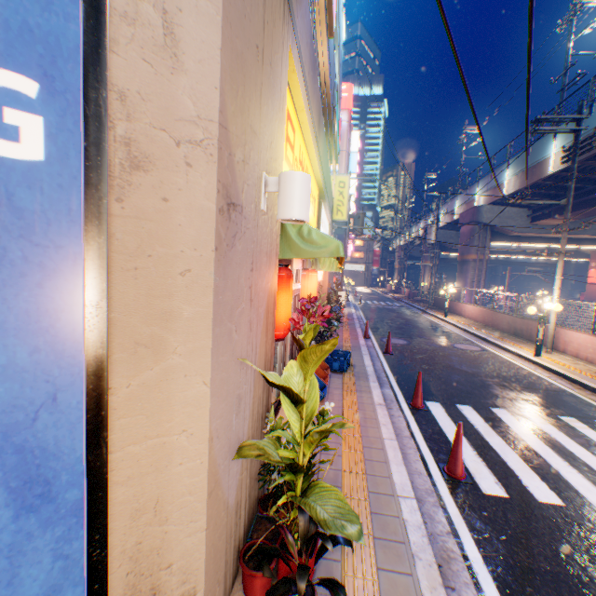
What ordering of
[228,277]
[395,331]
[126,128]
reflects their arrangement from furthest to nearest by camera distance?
[395,331] → [228,277] → [126,128]

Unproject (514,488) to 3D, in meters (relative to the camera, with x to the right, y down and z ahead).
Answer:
(3.23, 2.84, 4.45)

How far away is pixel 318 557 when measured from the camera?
226cm

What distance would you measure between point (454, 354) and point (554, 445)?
265 inches

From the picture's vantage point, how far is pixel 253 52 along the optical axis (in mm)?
2225

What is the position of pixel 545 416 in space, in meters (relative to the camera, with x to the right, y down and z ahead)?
(5.75, 2.76, 6.93)

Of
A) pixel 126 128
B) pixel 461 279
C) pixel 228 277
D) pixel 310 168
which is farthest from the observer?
pixel 461 279

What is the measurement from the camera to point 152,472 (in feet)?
5.62

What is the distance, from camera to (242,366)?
2.48 m

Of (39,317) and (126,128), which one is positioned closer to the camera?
(39,317)

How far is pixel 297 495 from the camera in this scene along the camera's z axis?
99.4 inches

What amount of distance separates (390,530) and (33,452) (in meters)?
3.60

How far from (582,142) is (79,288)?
55.2ft

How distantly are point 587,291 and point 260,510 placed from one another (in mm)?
46384

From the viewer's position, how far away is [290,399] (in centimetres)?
249

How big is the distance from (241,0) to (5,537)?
308cm

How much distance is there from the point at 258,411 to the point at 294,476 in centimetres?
75

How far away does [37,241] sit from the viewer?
1148 millimetres

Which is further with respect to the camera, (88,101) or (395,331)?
(395,331)

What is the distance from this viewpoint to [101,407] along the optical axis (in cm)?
136

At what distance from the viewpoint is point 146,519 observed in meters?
1.72

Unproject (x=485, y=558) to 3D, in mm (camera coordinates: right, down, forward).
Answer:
(2077, 2881, 3299)

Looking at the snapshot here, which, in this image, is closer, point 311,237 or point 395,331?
point 311,237
